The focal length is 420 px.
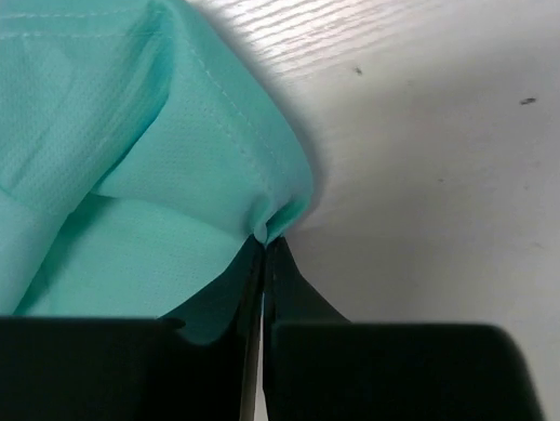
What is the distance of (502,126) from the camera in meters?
0.13

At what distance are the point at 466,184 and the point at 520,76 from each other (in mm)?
35

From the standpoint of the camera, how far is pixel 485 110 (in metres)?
0.13

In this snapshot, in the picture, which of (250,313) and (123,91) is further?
(123,91)

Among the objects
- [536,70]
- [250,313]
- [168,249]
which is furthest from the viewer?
[168,249]

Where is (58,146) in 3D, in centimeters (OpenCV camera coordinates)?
(-6.8, -2.0, 13.0)

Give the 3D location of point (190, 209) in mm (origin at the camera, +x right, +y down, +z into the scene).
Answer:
(-30, 0, 141)

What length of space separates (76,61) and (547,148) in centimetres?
14.4

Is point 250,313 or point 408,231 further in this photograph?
point 408,231

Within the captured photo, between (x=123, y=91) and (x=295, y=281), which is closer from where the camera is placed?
(x=295, y=281)

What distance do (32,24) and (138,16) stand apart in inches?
1.31

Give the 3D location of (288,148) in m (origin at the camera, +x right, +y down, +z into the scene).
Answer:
(0.003, -0.019, 0.132)

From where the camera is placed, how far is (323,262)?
0.489 ft

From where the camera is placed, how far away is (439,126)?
130mm

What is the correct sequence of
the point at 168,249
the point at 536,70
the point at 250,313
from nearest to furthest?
the point at 250,313, the point at 536,70, the point at 168,249

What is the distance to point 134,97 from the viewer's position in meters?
0.13

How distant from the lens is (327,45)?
5.01 inches

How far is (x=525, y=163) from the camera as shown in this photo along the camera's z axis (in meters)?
0.13

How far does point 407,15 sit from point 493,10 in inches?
0.95

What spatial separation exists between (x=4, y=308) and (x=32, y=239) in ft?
0.12

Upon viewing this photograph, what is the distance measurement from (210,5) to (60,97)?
0.05 metres

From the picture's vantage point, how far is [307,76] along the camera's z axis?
13.1 centimetres

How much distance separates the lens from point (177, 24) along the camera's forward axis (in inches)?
4.70
